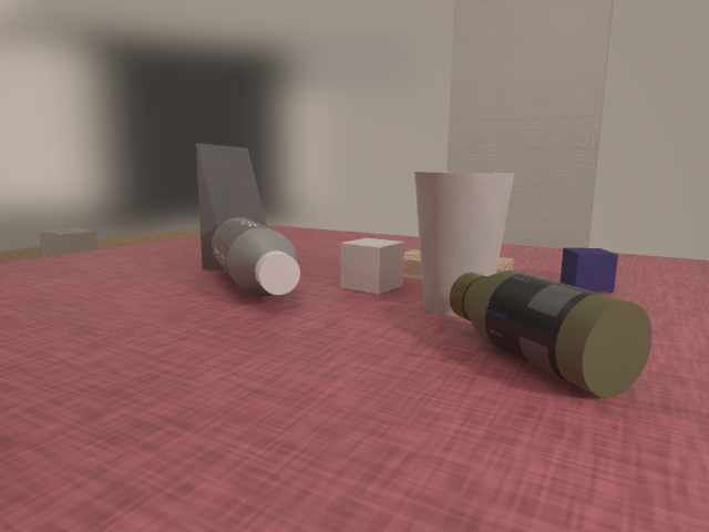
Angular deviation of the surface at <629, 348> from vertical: 0°
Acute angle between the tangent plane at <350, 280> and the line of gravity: 0°
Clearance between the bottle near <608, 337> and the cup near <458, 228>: 2.0 cm
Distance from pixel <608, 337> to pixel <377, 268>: 21.2 cm
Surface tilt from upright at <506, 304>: 28°
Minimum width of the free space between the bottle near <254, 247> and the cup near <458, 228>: 8.9 cm
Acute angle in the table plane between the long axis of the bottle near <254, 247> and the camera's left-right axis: 66°
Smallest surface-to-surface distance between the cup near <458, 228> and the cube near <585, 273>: 9.5 cm
